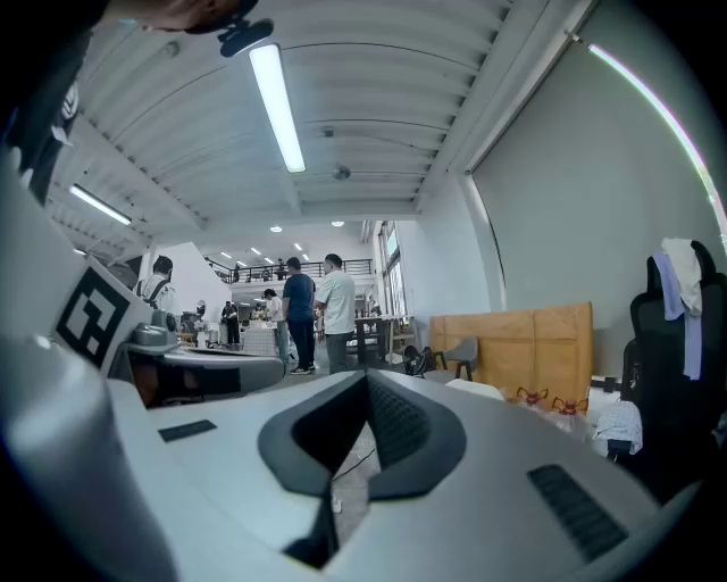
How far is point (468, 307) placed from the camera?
165.9cm

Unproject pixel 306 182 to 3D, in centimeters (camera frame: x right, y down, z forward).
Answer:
(-79.0, -141.4, 205.4)

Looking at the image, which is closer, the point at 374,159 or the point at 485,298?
the point at 485,298

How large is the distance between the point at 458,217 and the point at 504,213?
1.718ft

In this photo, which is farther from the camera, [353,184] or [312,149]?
[353,184]

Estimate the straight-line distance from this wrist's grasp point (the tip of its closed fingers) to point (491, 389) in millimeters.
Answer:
1257

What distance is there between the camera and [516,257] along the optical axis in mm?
1224

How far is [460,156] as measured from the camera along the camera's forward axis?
4.696 feet

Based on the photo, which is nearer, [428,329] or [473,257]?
[473,257]

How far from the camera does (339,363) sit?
5.258 ft

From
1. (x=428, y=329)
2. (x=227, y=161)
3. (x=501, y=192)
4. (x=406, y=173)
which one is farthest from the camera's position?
(x=428, y=329)

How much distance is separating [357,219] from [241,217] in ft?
6.55

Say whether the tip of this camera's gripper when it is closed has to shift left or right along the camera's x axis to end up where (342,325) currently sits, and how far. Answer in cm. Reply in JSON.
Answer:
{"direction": "left", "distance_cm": 20.7}

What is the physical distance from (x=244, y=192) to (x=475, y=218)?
2975 millimetres

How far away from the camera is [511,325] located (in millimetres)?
1064

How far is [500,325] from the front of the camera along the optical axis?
117.9 centimetres

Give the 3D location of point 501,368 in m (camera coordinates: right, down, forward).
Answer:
(1.160, 0.700, 1.124)

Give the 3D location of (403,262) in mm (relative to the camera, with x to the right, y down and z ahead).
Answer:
(896, -541, 3757)

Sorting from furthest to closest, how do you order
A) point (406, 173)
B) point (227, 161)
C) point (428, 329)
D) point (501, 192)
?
point (428, 329)
point (406, 173)
point (227, 161)
point (501, 192)

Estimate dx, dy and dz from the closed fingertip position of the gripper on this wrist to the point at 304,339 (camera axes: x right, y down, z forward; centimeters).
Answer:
(-81.5, 69.0, 213.8)

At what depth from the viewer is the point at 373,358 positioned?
2.99 metres

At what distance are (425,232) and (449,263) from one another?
0.82 m

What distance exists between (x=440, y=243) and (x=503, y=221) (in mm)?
919

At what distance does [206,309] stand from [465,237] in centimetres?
694.9

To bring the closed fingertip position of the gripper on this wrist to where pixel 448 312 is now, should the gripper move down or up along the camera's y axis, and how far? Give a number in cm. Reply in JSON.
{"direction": "down", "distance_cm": 28.5}

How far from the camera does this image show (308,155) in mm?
1614

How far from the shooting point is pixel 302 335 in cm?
222.3
